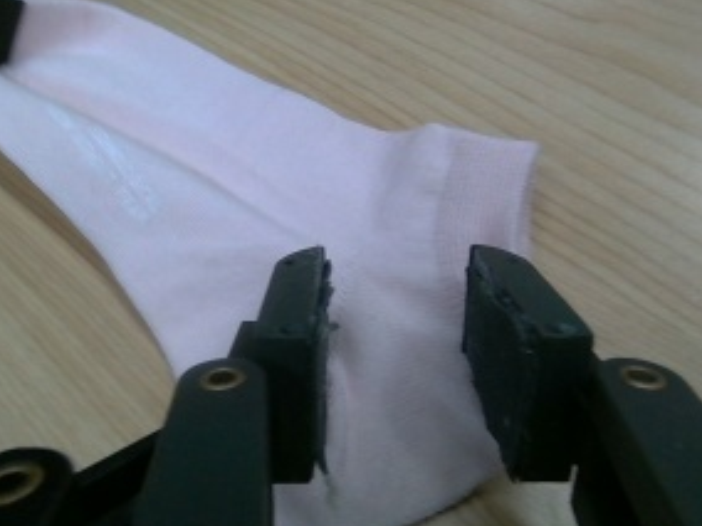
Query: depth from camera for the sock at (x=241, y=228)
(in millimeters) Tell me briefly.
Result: Somewhere near 106 mm.
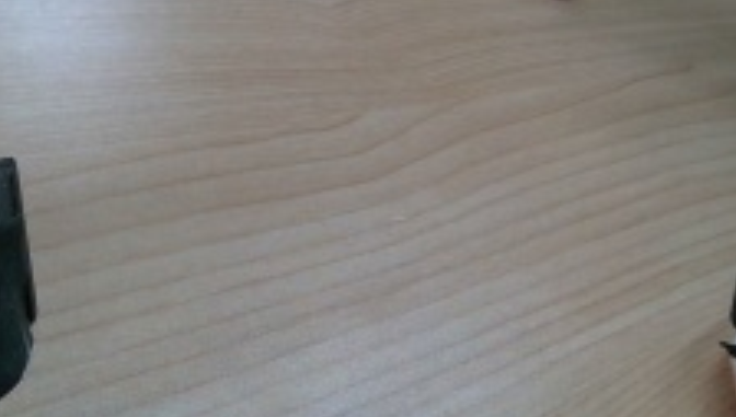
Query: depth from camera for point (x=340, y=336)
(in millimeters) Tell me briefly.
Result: Somewhere near 145 mm.
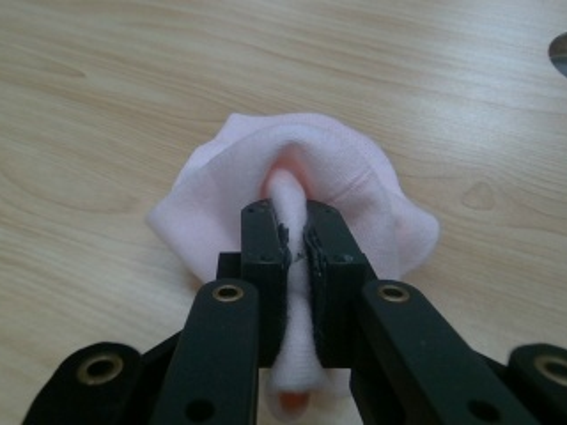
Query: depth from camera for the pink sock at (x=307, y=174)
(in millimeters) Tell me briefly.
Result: Somewhere near 100 mm.
